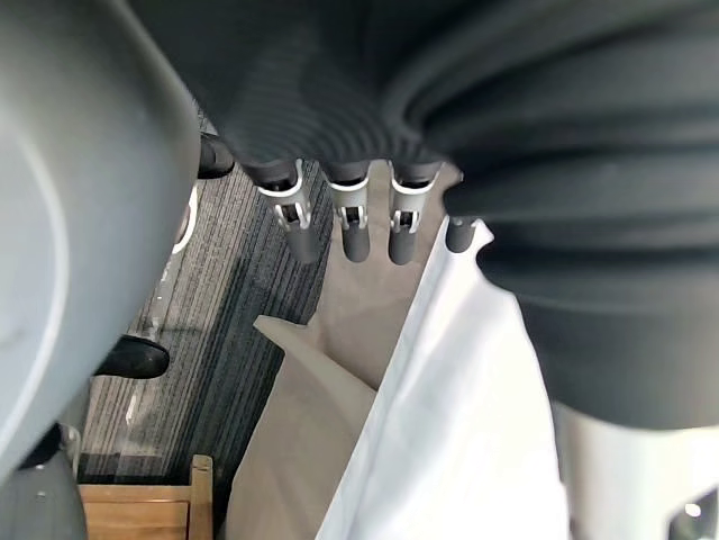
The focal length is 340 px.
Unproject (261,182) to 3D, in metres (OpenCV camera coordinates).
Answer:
(-0.038, -0.035, 0.121)

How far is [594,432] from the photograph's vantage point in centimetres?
7.3

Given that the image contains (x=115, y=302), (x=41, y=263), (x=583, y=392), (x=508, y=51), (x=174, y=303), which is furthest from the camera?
(x=174, y=303)

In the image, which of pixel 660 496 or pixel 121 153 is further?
pixel 121 153

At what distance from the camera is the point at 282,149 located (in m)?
0.09

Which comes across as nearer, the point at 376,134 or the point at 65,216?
the point at 376,134

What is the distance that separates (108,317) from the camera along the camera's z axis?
14.8 cm

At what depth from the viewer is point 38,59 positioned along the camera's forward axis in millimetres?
98

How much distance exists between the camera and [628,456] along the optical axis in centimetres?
7.0

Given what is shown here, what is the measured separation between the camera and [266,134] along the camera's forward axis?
0.271 feet

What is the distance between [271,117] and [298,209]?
0.203ft

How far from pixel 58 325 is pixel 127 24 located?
11.1 centimetres

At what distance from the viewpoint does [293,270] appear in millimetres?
726

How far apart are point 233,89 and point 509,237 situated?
65mm

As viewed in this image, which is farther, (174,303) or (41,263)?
(174,303)

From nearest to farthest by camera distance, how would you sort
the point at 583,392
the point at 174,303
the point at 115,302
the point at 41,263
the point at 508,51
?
the point at 508,51 < the point at 583,392 < the point at 41,263 < the point at 115,302 < the point at 174,303

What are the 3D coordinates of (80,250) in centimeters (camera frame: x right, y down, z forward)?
(-10.3, -1.1, 12.1)

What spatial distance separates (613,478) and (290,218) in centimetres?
12.9

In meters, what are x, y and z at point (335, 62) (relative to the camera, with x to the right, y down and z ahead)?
(-0.006, -0.039, 0.061)

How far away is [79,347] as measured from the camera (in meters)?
0.14

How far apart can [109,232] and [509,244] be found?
0.14 m

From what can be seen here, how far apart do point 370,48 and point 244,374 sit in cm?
77.5

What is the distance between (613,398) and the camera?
6.6 centimetres
